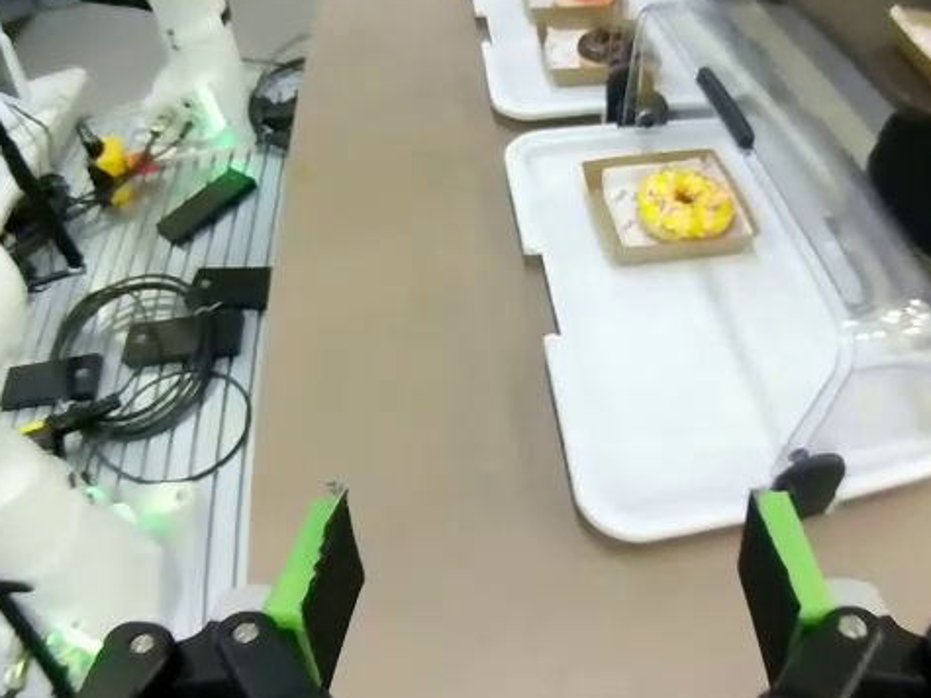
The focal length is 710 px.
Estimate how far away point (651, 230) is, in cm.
65.2
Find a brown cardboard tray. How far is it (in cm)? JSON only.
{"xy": [737, 238], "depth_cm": 63.1}
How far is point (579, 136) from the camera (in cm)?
74.4
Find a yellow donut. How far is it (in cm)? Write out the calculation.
Location: (683, 202)
Edge pixels: (637, 204), (734, 204)
Size in the image = 734 - 637 = 97 px
Physical size ≈ 9.3 cm
Depth = focal length * physical size / size in the image = 710 * 9.3 / 97 = 68.1 cm
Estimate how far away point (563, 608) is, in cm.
44.2
